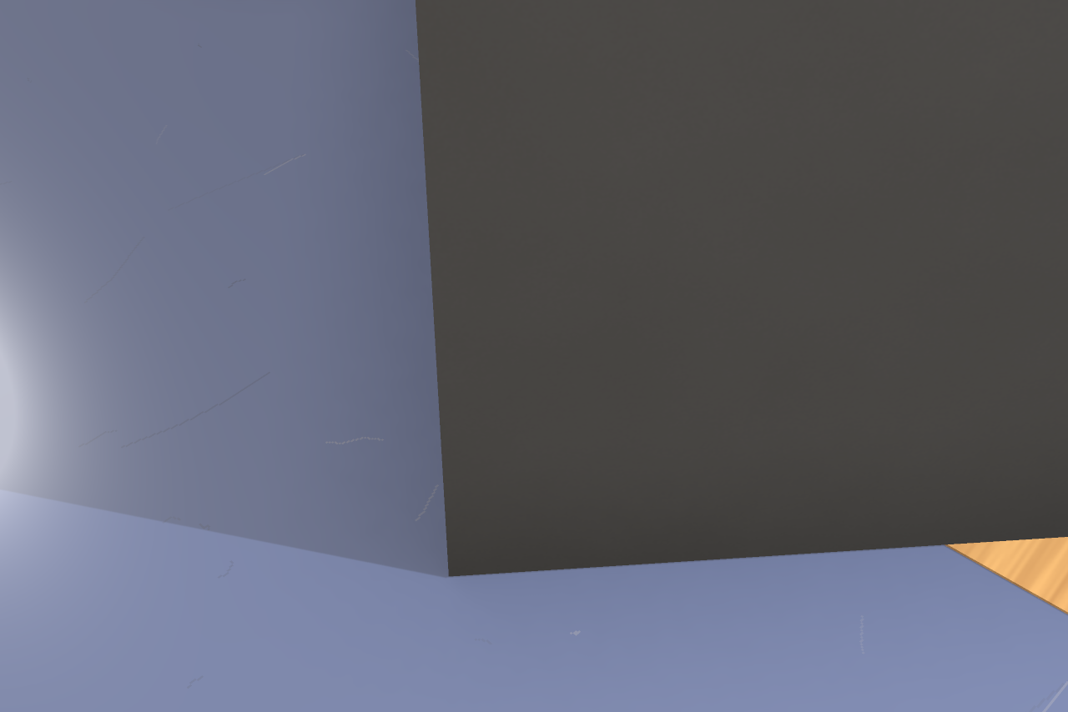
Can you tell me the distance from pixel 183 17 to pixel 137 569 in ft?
0.68

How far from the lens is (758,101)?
207mm

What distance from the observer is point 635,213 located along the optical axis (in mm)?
220

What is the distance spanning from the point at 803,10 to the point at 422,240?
174mm

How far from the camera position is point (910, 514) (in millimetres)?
282

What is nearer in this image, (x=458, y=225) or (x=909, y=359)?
(x=458, y=225)

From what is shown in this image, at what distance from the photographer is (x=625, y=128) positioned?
8.20 inches

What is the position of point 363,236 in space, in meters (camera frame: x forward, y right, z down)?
(0.358, -0.043, -0.030)

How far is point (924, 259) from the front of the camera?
23.2 centimetres

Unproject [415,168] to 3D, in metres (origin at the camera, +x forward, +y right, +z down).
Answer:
(0.378, -0.032, -0.050)

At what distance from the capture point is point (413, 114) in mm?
395

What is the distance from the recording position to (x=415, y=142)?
38.6cm

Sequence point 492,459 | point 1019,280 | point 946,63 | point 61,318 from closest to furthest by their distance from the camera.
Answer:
point 946,63
point 1019,280
point 492,459
point 61,318

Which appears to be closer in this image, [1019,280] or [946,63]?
[946,63]

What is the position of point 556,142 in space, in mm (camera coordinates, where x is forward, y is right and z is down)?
(209, 3, -32)

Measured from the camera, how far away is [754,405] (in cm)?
25.4

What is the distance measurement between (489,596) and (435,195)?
3.88 inches

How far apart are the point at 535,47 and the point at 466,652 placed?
126mm

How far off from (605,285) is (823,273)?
0.119ft

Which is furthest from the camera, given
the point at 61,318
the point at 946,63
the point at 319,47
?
the point at 319,47

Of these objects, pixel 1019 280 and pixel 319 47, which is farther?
pixel 319 47

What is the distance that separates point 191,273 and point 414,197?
6.1 cm

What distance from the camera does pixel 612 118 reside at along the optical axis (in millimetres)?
207
